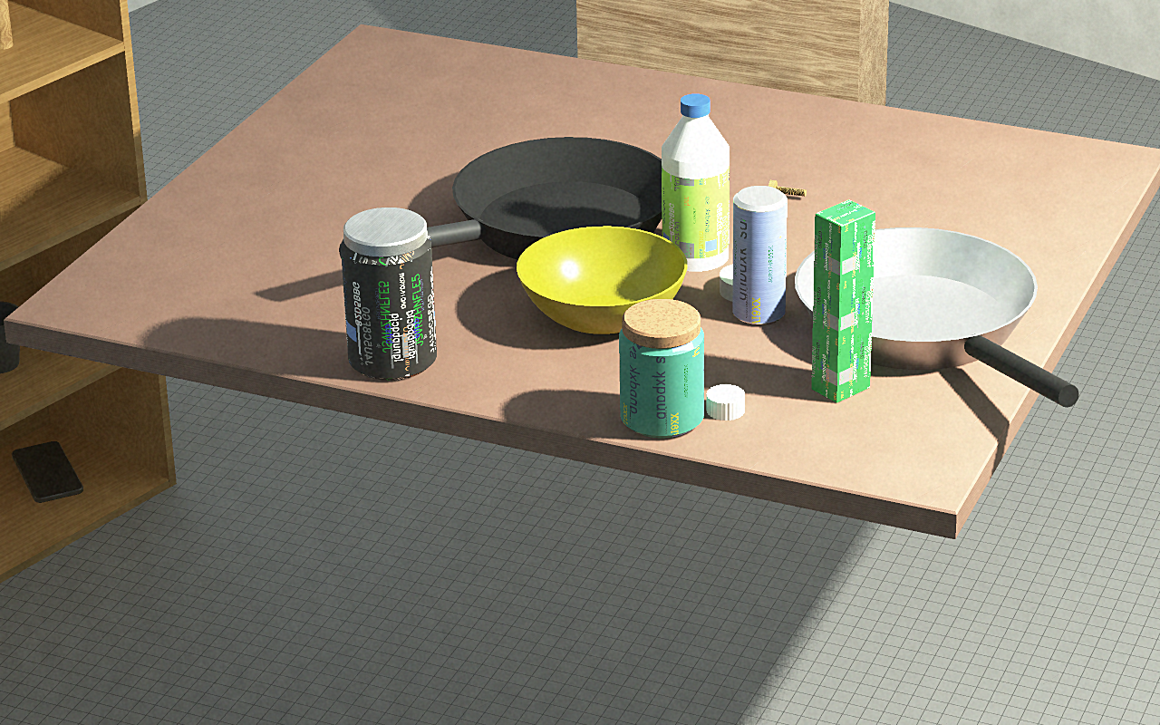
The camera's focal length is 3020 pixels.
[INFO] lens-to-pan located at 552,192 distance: 3.3 m.
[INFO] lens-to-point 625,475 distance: 4.2 m.
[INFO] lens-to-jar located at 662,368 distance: 2.8 m.
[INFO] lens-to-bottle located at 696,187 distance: 3.1 m.
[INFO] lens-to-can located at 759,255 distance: 3.0 m.
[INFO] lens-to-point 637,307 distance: 2.8 m.
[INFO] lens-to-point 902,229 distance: 3.1 m.
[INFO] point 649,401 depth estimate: 2.8 m.
